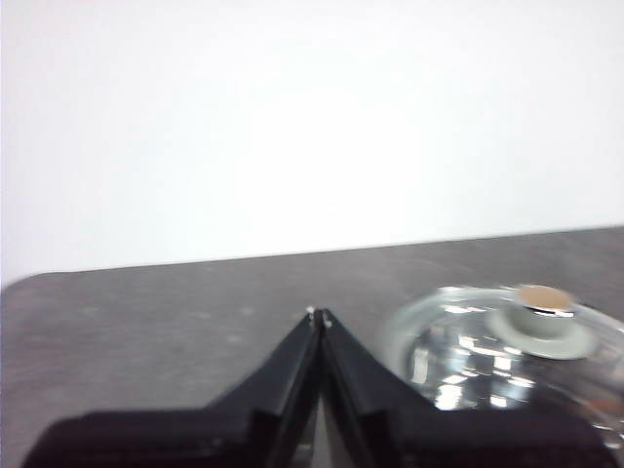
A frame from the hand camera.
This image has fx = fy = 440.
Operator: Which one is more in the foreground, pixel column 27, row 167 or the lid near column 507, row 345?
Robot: The lid near column 507, row 345
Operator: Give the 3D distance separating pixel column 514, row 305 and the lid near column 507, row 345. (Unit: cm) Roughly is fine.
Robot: 4 cm
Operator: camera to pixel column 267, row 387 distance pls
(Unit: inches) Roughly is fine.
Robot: 3 in
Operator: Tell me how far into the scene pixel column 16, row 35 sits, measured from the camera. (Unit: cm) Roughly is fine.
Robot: 65 cm
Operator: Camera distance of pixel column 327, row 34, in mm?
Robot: 721 mm
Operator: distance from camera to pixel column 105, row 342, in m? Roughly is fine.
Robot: 0.61 m
